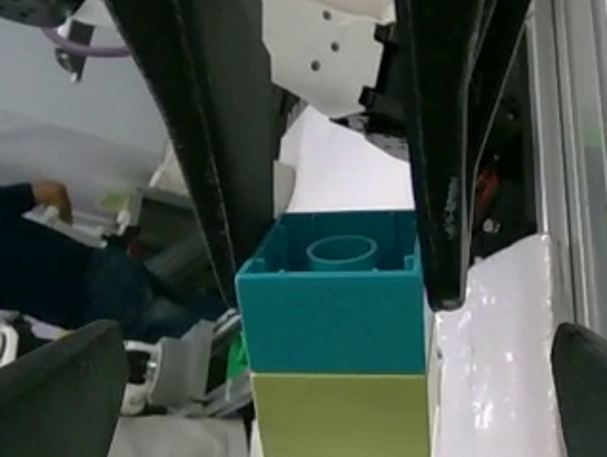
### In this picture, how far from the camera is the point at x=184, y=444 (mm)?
About 1058 mm.

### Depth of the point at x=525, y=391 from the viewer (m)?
About 0.499 m.

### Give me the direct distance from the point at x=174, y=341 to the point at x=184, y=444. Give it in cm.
Best guess: 19.5 cm.

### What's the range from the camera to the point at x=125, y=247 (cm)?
The camera is 279.8 cm from the point at x=125, y=247.

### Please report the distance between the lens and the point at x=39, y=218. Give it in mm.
Depth: 2541 mm.

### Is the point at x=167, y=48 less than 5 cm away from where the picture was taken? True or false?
false

